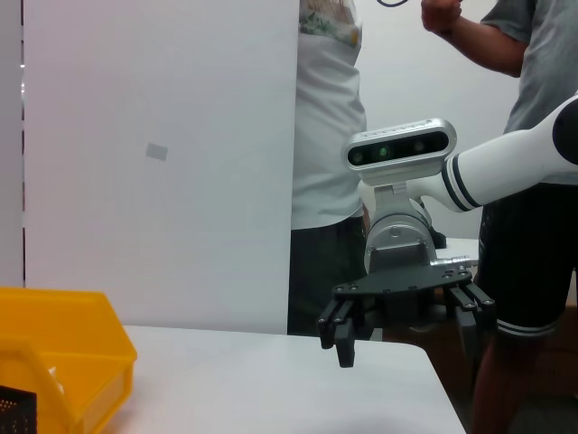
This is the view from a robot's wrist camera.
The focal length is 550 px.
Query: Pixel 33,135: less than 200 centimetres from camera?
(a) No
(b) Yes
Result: (b)
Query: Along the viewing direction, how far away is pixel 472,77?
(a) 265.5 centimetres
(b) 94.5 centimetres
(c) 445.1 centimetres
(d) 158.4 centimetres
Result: (a)
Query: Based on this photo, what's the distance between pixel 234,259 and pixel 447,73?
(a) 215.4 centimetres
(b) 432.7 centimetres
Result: (a)
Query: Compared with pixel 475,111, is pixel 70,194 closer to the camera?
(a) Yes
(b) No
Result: (a)
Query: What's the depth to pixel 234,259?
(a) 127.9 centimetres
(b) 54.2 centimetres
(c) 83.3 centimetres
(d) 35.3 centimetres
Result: (c)
